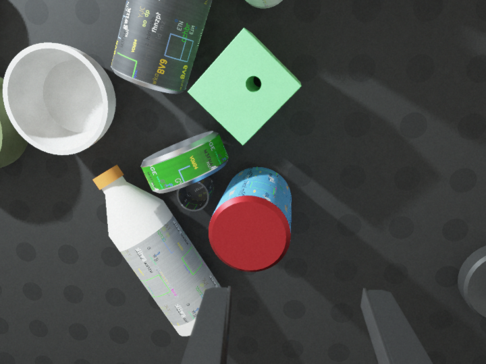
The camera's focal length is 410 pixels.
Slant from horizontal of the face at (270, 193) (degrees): 90
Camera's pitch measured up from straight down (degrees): 18
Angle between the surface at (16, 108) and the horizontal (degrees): 85
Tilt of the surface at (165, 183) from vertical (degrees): 71
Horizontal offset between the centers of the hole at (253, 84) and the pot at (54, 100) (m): 0.203
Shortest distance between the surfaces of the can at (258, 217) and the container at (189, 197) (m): 0.014
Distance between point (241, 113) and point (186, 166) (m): 0.070
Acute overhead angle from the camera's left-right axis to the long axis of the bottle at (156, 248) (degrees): 59
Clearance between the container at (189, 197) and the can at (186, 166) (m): 0.004
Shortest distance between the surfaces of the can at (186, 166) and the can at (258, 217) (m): 0.020
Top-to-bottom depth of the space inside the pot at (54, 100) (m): 0.044
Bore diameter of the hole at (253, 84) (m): 0.014
